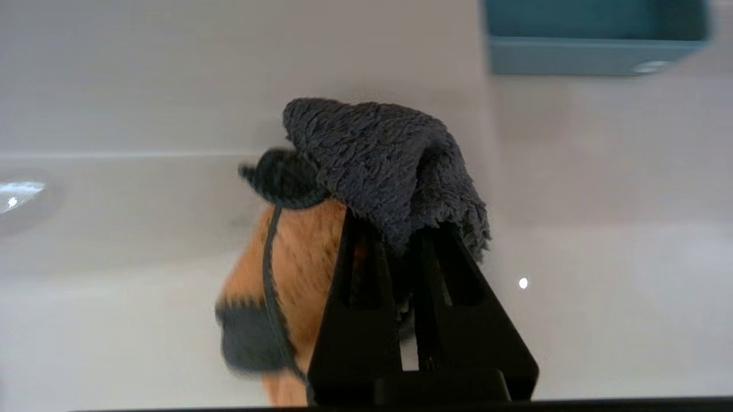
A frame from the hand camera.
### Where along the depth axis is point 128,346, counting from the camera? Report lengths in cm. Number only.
22.0

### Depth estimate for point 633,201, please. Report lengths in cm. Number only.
21.2

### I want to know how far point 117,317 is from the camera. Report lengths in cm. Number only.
22.3

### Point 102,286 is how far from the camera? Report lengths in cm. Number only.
22.5

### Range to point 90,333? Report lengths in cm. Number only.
22.3

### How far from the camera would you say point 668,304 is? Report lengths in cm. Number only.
20.2

